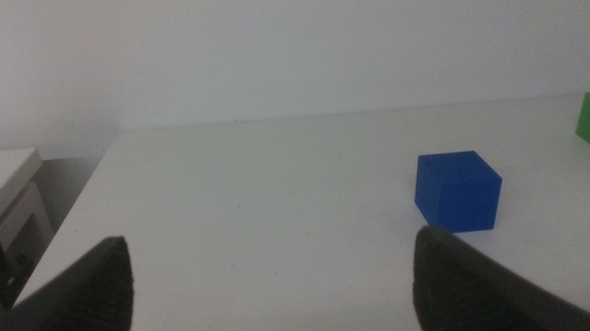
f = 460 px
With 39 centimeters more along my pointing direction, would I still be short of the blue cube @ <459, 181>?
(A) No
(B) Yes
A

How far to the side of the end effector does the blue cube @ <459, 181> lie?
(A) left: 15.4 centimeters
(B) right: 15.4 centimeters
B

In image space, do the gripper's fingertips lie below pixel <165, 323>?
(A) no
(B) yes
A

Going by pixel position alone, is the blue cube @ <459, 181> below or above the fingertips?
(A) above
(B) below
A

